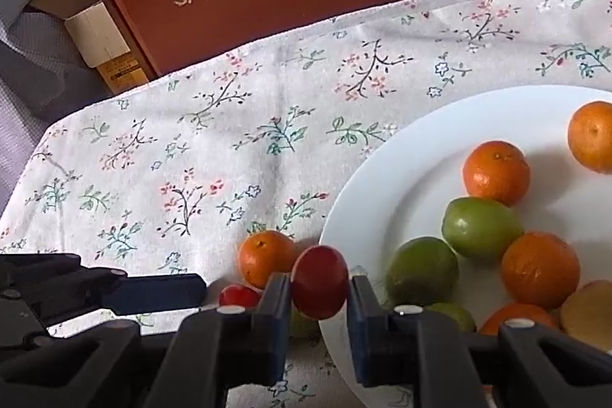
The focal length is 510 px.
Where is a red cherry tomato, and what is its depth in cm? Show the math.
Position in the image: (320, 274)
Opposite edges: (291, 281), (348, 283)
Size in pixels = √((348 - 291)² + (283 - 281)²) = 57 px
Actual size ≈ 1.5 cm
Distance from the camera = focal length · actual size / size in pixels = 510 · 1.5 / 57 = 13.4 cm
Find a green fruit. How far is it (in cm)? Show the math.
Position in the image: (480, 227)
Opposite edges: (466, 257), (494, 200)
Size in pixels = √((494 - 466)² + (257 - 200)²) = 64 px
Actual size ≈ 2.7 cm
Distance from the camera = focal length · actual size / size in pixels = 510 · 2.7 / 64 = 21.5 cm
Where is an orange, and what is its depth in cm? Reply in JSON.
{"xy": [541, 270], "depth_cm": 17.7}
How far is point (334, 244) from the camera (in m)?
0.24
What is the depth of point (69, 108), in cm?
61.0
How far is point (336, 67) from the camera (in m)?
0.36
